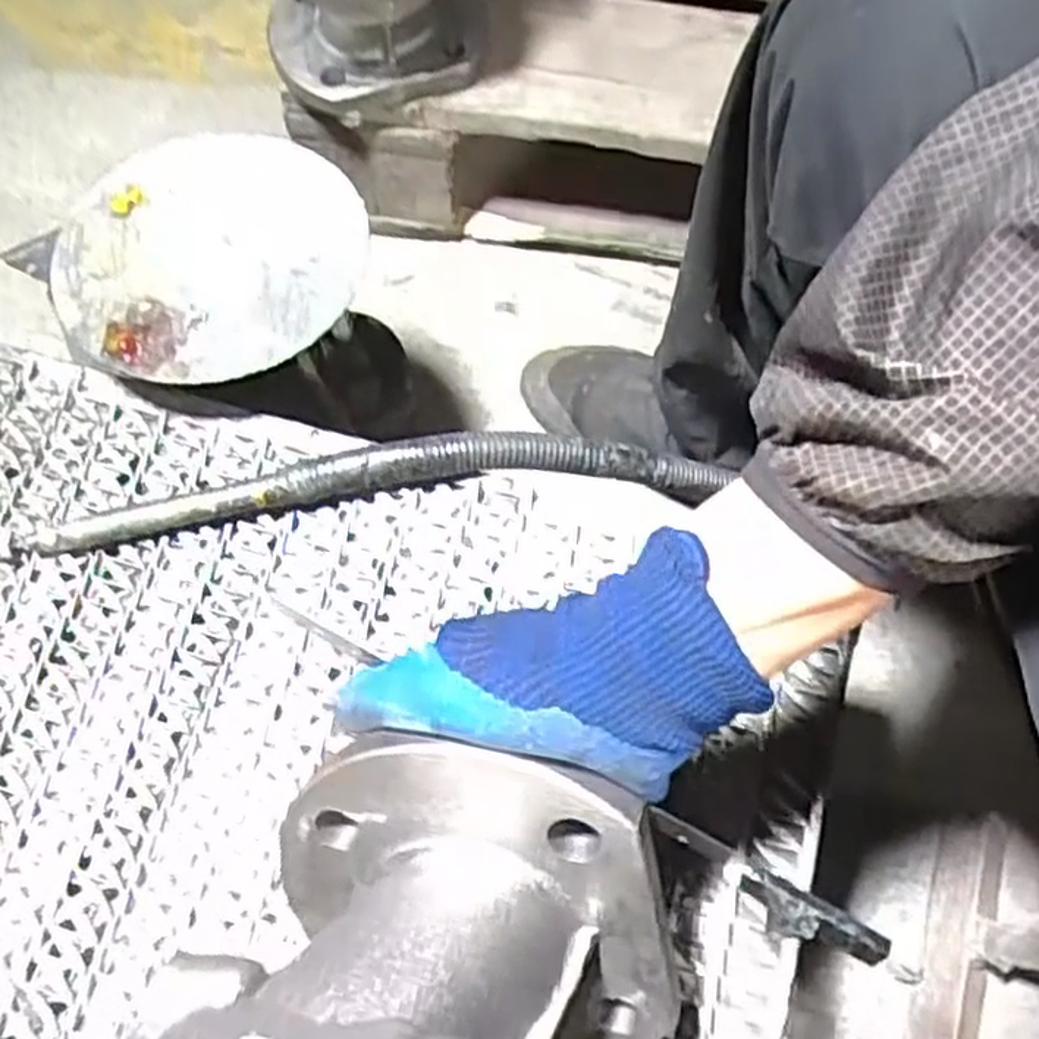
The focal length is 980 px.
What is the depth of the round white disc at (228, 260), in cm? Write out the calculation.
Endpoints: (51, 260), (370, 260)
True size: about 17.2 cm
Size in the image = 370 - 51 = 319 px
Distance = focal length * true size / size in the image = 980 * 17.2 / 319 = 52.8 cm
